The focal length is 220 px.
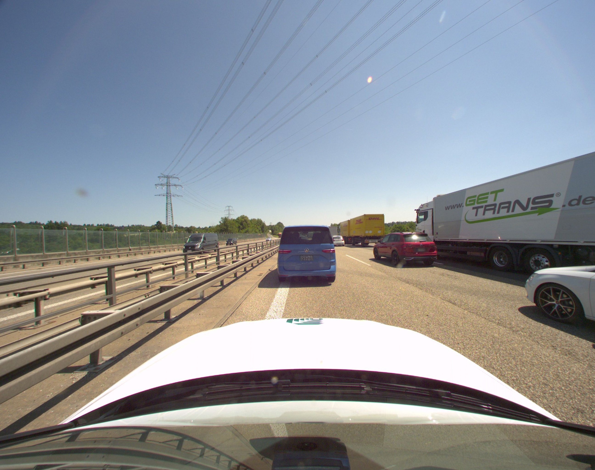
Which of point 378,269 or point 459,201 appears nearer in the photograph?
point 378,269

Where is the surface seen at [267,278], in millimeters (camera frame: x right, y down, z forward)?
(-1201, 1570, 7888)

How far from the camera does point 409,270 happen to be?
31.0 feet

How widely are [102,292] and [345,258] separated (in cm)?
1216

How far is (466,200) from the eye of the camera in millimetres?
10509

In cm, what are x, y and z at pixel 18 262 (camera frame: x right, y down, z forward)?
(-2241, 223, 1763)

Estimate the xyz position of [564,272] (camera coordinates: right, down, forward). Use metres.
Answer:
(4.41, 0.65, 3.73)

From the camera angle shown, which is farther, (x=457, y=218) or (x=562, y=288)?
(x=457, y=218)

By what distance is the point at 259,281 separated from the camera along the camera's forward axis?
287 inches

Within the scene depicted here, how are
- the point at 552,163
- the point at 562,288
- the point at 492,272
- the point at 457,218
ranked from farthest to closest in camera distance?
the point at 457,218 > the point at 492,272 > the point at 552,163 > the point at 562,288

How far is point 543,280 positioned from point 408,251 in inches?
248

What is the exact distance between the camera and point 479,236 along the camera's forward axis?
978 cm

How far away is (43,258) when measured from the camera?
2036 cm

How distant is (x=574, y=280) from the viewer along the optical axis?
356cm

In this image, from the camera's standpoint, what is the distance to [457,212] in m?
11.2

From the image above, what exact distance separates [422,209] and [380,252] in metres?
4.45

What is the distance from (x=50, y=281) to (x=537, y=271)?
17.4m

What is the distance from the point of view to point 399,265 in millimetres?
10853

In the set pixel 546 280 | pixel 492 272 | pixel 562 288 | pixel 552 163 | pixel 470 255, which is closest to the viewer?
pixel 562 288

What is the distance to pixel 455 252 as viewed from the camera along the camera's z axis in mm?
11844

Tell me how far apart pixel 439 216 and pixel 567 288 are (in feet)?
32.2

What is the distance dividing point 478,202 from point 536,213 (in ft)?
8.15
